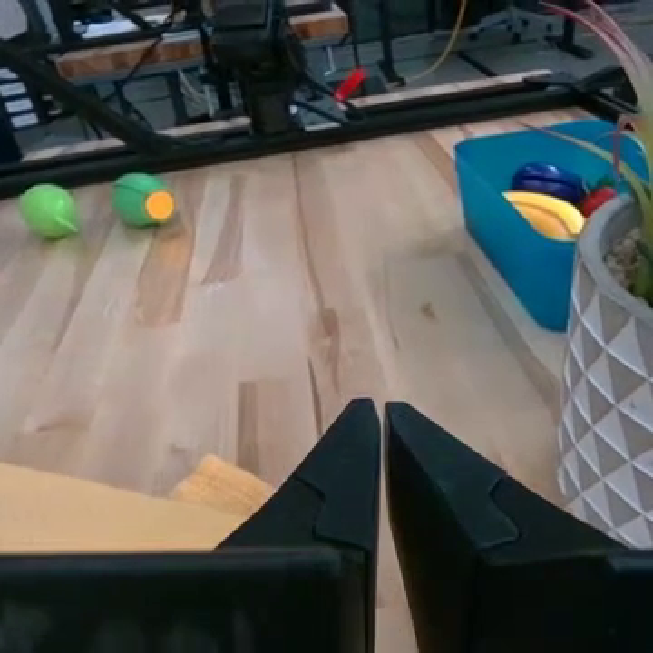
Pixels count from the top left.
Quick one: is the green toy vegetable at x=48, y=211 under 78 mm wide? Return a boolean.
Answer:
true
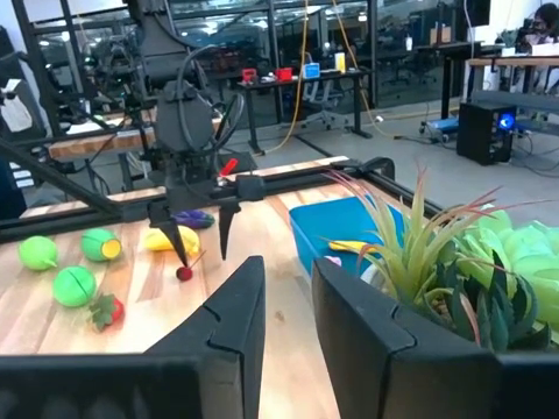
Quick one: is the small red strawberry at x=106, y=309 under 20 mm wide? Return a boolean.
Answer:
false
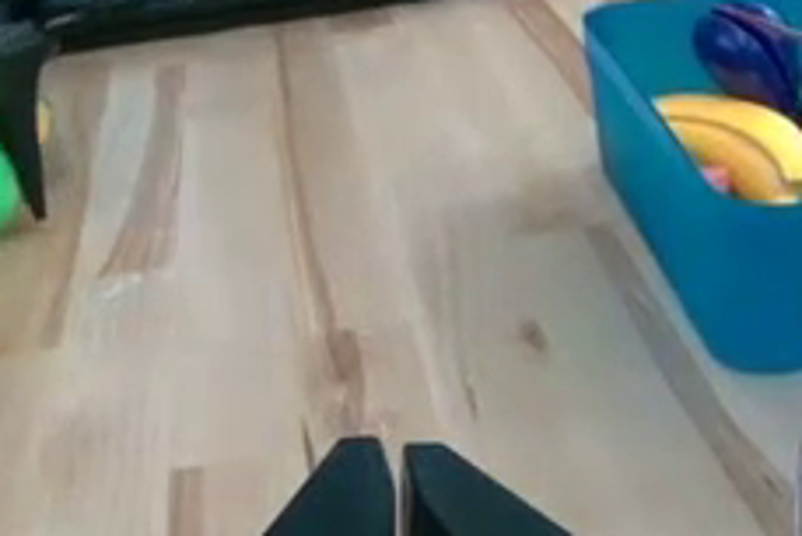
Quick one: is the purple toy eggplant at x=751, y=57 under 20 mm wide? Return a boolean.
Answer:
false
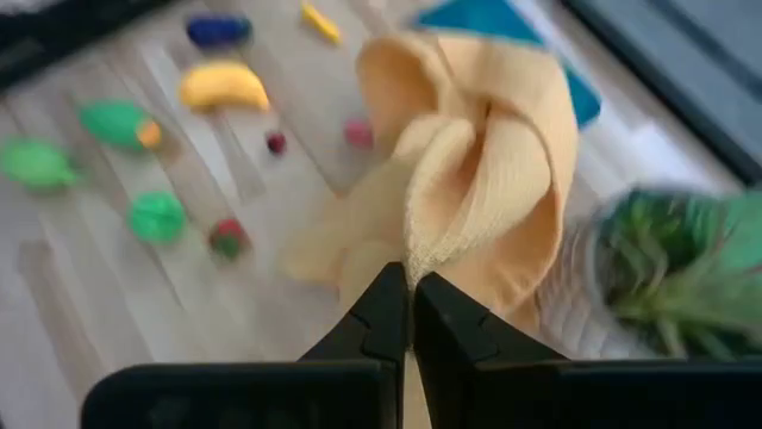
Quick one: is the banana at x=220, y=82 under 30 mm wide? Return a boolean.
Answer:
false
